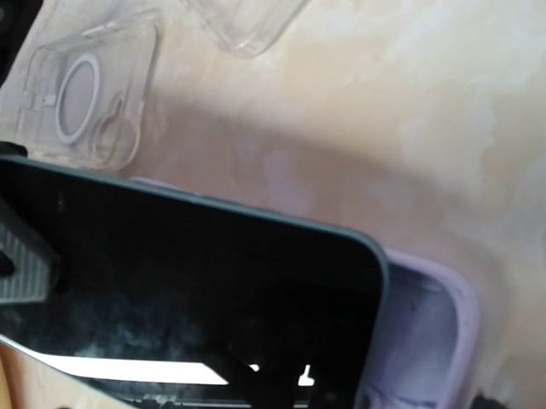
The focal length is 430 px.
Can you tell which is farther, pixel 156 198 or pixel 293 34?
pixel 293 34

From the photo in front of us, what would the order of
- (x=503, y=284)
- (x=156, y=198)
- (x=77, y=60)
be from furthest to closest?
(x=77, y=60) > (x=156, y=198) > (x=503, y=284)

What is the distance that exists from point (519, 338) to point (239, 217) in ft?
0.25

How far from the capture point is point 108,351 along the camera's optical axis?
0.13m

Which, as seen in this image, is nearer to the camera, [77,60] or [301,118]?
[301,118]

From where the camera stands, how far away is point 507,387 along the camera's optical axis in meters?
0.09

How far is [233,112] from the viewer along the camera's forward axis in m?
0.16

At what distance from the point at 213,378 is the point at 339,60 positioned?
0.339 ft

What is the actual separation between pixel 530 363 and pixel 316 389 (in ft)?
0.17

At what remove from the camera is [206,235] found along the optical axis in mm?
114

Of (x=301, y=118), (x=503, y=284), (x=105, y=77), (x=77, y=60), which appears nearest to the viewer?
(x=503, y=284)

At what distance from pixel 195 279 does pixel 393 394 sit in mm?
63

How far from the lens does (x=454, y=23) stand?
112 mm

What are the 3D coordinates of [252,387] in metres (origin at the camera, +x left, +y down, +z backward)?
(0.004, 0.048, -0.110)

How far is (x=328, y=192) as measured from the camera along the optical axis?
0.434 feet

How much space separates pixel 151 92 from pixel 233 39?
0.173 ft

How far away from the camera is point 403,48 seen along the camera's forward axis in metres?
0.12

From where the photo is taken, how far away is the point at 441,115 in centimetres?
11.2

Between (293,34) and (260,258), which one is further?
(293,34)

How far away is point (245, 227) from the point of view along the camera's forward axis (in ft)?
0.36

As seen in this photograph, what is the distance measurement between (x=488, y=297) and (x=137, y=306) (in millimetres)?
97

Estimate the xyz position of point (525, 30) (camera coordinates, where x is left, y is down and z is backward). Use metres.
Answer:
(-0.067, -0.046, -0.099)

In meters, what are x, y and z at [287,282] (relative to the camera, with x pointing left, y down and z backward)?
(-0.004, 0.019, -0.106)
